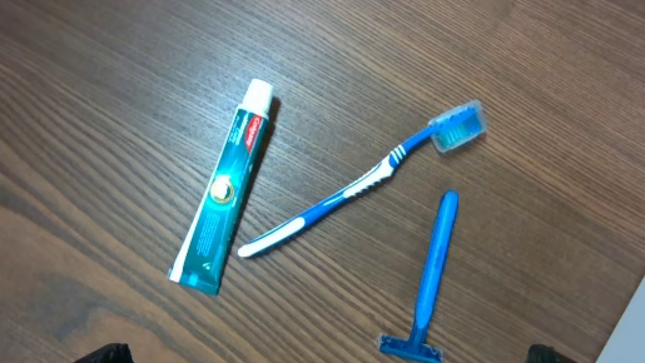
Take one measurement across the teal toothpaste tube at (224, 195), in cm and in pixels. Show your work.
True size ≈ 14.4 cm
Endpoints: (191, 287), (266, 83)
Apparent size = √((266 − 191)² + (287 − 83)²) = 217 px
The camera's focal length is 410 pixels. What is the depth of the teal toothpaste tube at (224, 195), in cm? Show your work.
Distance = focal length × true size ÷ apparent size = 410 × 14.4 ÷ 217 = 27.2 cm
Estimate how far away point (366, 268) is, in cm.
27.5
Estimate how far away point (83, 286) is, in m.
0.28
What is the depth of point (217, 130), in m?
0.28
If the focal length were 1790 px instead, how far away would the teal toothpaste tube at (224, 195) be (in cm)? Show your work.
Distance = focal length × true size ÷ apparent size = 1790 × 14.4 ÷ 217 = 118.8 cm
